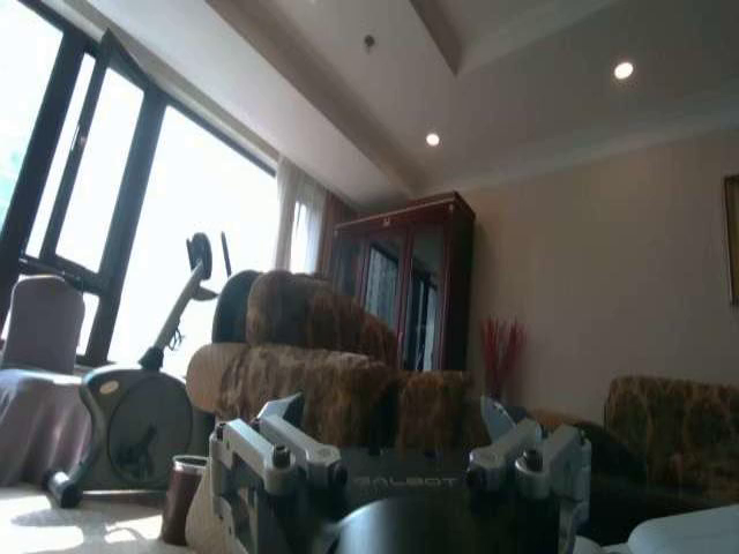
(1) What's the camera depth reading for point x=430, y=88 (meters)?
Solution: 3.04
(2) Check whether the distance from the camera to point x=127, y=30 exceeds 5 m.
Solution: nope
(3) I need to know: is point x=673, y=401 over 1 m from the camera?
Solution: yep
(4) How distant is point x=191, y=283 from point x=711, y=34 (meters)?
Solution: 3.46
